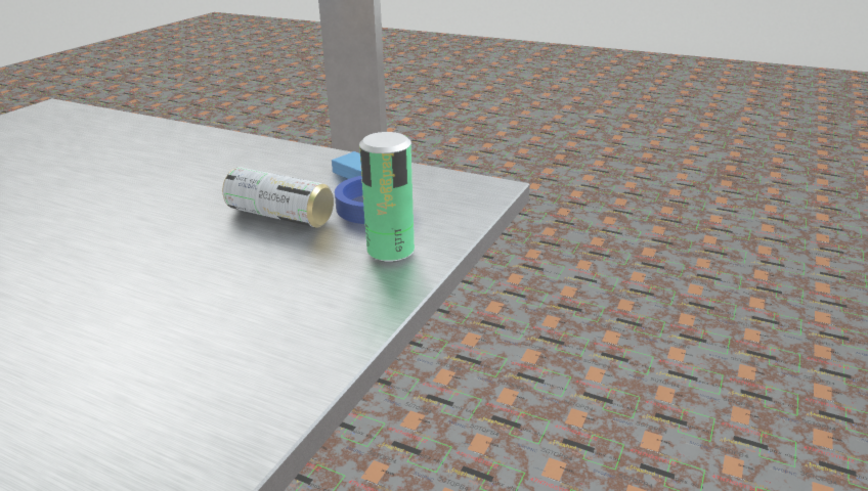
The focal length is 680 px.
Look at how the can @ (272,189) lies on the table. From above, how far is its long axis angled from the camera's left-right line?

approx. 26°

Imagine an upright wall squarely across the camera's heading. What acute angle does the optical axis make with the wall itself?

approx. 61°

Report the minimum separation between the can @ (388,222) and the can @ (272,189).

approx. 77 mm

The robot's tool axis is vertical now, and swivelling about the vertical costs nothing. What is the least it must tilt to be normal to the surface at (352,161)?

approx. 1°

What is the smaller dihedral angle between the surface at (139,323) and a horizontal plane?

approx. 0°

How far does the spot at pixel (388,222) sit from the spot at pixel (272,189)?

approx. 175 mm

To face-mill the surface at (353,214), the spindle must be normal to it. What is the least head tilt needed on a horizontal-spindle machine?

approx. 0°

